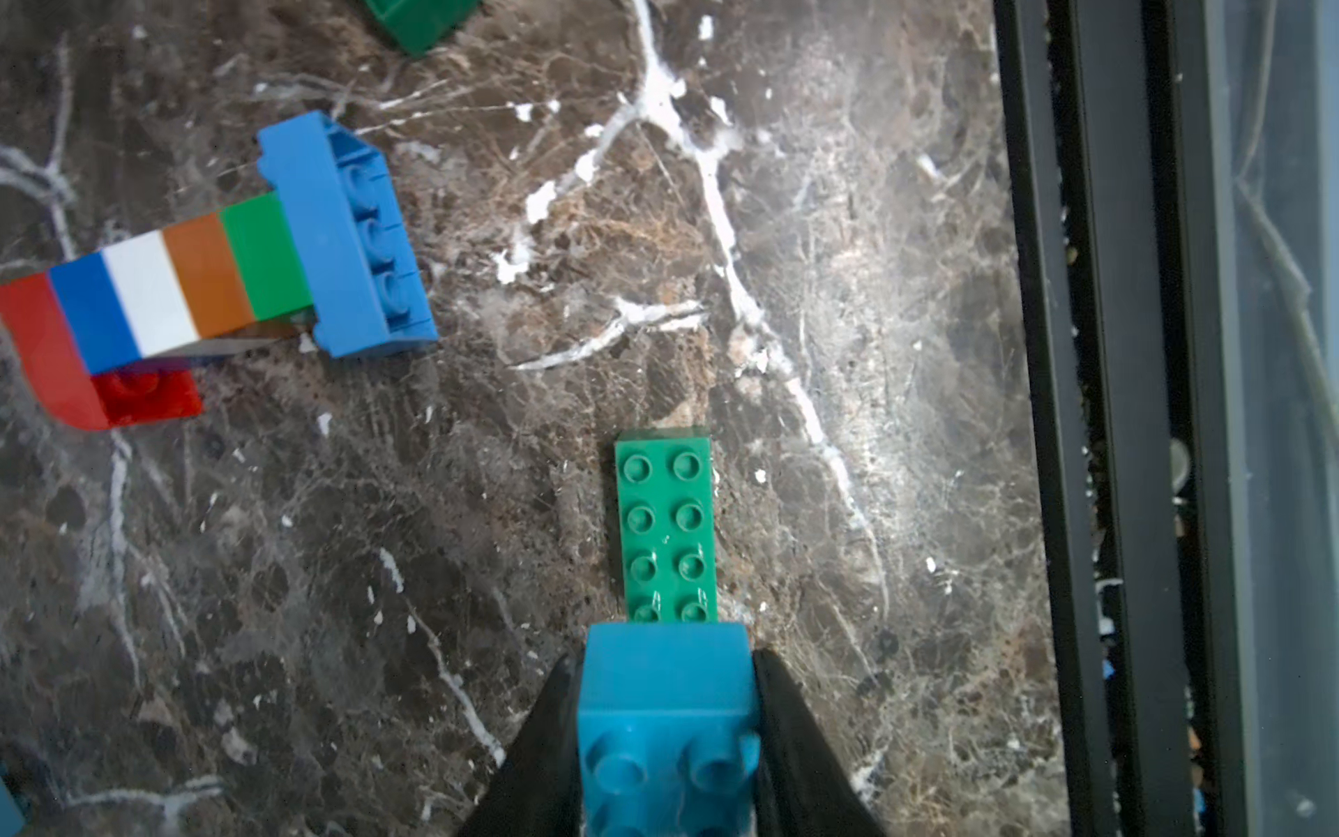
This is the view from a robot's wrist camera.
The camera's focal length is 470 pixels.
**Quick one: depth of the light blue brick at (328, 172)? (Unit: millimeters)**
135 millimeters

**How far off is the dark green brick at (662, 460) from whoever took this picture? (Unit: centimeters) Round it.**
15 centimeters

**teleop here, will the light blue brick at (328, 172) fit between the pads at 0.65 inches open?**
no

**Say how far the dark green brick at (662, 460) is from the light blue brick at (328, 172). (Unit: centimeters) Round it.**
13 centimeters

